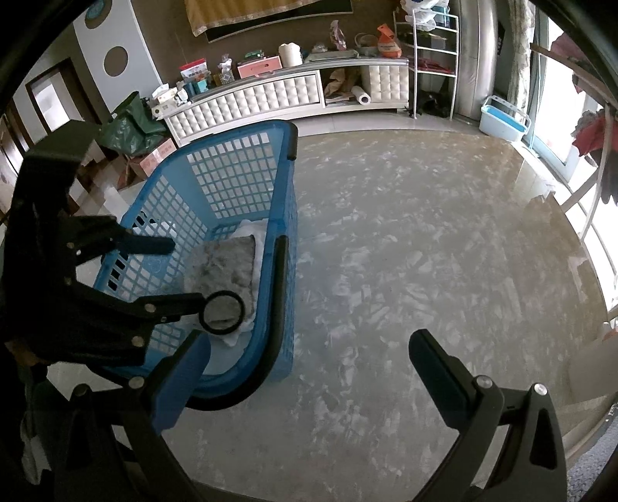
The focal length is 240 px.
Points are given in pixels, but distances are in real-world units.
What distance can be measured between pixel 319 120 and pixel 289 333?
150.4 cm

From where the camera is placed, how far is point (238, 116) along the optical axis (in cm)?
129.4

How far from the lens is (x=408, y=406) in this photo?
168mm

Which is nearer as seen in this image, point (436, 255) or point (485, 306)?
point (485, 306)

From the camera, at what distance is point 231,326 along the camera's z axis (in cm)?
20.8

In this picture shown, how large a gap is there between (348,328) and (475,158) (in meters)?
0.388

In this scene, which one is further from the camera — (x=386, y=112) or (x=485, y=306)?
(x=386, y=112)

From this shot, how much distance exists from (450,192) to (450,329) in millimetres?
205

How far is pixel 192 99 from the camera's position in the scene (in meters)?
1.121

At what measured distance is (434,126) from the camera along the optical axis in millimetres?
1152

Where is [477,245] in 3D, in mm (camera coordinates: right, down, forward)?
(206, -22, 239)

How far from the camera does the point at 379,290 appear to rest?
234 mm

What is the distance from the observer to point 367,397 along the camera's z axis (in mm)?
179

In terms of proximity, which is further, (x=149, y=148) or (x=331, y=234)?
(x=149, y=148)

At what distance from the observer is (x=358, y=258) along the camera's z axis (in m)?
0.258

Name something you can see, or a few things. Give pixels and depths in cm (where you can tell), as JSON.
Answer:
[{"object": "long white cabinet", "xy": [251, 100], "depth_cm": 121.0}, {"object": "ring", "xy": [223, 312]}, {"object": "basket", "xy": [232, 174], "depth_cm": 26.6}, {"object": "small blue tub", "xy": [504, 120]}]

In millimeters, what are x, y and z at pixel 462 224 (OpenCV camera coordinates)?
(196, -50, 259)

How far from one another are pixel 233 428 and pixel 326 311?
5.98 inches
